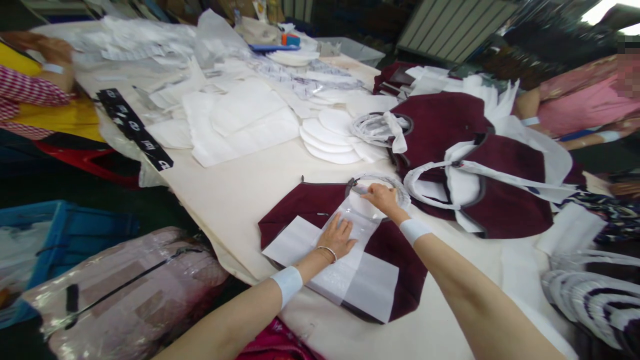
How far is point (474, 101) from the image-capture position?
0.64 meters

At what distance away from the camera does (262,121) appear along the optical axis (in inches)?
24.59

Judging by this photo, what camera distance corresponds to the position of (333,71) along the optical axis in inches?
42.23

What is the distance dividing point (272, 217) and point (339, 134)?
531mm

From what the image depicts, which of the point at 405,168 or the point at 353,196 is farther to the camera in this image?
the point at 405,168

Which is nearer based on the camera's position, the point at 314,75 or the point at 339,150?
the point at 339,150

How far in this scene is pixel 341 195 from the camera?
534 mm

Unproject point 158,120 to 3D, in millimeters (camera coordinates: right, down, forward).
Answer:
(-637, -302, 611)

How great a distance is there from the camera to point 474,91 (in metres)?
0.72

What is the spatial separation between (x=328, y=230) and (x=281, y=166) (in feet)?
1.12

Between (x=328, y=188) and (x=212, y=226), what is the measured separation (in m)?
0.38

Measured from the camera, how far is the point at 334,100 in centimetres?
84.2

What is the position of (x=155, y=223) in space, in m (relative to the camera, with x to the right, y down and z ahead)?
(-1.194, 0.424, 1.120)

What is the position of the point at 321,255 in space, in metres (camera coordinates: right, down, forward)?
(0.000, 0.251, 0.382)

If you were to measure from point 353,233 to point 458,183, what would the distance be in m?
0.45

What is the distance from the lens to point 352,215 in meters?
0.50

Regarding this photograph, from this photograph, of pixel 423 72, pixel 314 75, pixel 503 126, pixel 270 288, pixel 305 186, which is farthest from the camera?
pixel 314 75

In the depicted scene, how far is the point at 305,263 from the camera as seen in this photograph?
0.35m

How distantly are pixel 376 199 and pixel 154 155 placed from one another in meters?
0.77

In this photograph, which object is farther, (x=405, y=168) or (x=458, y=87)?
(x=458, y=87)

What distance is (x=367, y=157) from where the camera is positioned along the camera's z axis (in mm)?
673

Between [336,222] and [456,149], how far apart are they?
0.55 meters

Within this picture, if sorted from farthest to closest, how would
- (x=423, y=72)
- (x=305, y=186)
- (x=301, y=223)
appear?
(x=423, y=72)
(x=305, y=186)
(x=301, y=223)
